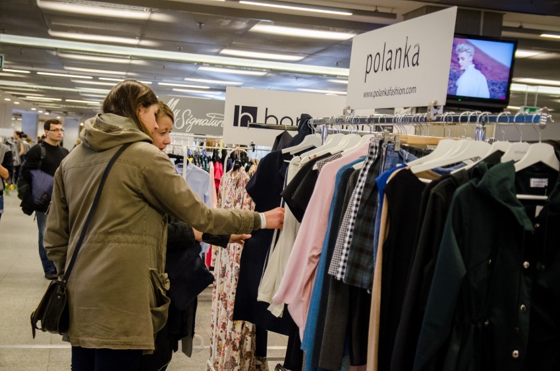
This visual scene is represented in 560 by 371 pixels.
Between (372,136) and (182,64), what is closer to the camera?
(372,136)

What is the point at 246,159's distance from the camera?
15.0 feet

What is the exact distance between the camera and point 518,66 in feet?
35.0

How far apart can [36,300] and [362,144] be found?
15.6ft

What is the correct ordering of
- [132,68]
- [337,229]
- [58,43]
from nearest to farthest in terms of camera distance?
[337,229] → [58,43] → [132,68]

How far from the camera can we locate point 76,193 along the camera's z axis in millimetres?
2277

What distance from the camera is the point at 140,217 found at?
2244mm

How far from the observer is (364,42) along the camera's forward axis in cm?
285

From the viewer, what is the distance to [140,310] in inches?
87.9

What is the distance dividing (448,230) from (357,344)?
58 centimetres

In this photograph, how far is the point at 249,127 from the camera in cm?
420

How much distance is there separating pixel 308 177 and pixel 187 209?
19.7 inches

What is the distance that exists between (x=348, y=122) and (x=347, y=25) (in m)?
6.08

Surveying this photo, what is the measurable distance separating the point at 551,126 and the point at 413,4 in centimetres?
301

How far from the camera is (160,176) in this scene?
2.23m

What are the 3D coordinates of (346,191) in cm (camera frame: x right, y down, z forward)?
(24, 2, 214)

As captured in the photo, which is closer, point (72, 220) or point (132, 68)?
point (72, 220)

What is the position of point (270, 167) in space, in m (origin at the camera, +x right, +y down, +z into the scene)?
(-0.05, -0.09, 2.98)

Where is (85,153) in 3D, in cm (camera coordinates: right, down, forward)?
(-75, -12, 232)

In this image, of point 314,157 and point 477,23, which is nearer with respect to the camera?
point 314,157

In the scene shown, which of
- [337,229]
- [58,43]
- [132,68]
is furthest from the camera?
[132,68]

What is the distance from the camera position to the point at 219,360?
154 inches

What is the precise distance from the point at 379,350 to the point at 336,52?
9.30 metres
